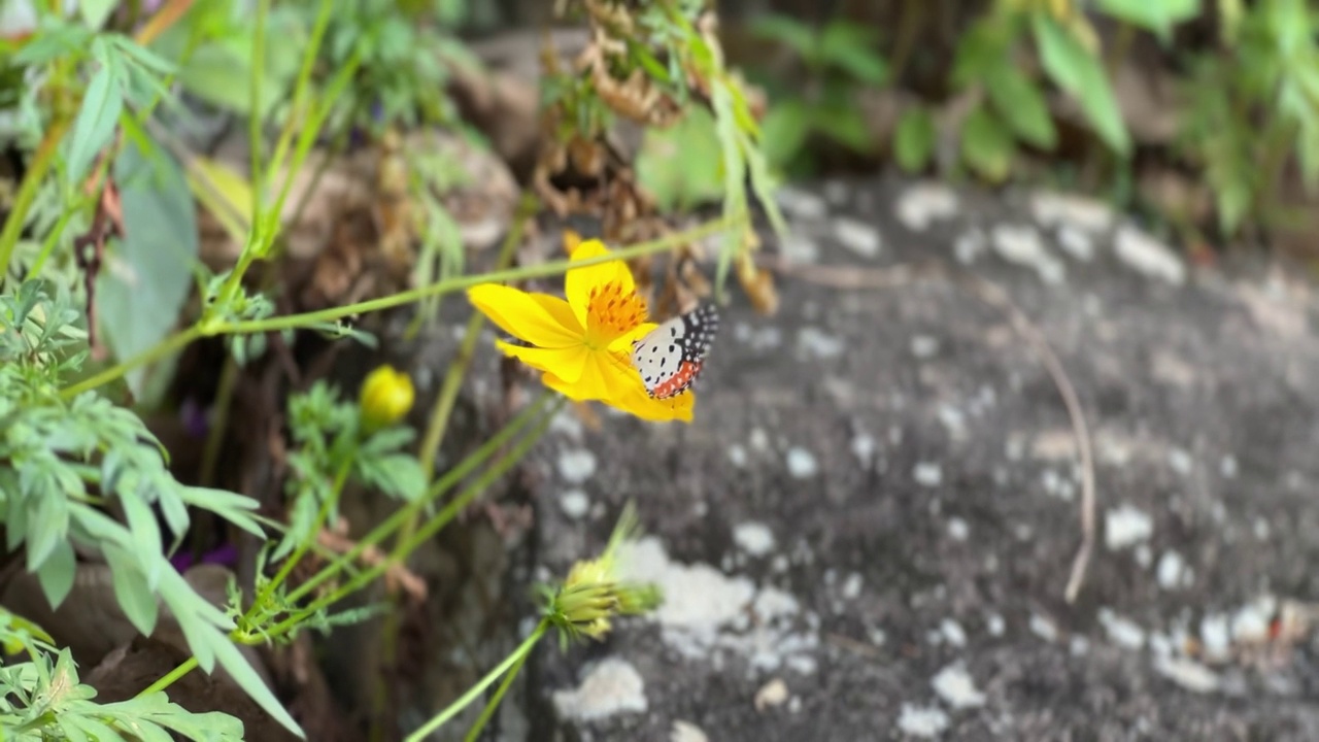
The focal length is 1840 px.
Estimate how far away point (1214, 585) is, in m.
0.550
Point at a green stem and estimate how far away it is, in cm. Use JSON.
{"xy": [392, 301], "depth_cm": 34.3}
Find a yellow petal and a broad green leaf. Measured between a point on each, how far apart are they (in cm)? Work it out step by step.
Yellow petal: pixel (527, 315), depth ≈ 37.8 cm
Broad green leaf: pixel (146, 255), depth ≈ 51.0 cm
Offset across the image ≈ 11.6 cm
Depth offset = 51.0 - 37.8 = 13.2 cm
Straight-line distance = sqrt(offset across the image^2 + depth offset^2) = sqrt(11.6^2 + 13.2^2) = 17.6 cm
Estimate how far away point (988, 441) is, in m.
0.562
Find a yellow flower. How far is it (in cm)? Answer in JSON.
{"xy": [583, 334], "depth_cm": 38.5}
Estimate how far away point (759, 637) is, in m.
0.485
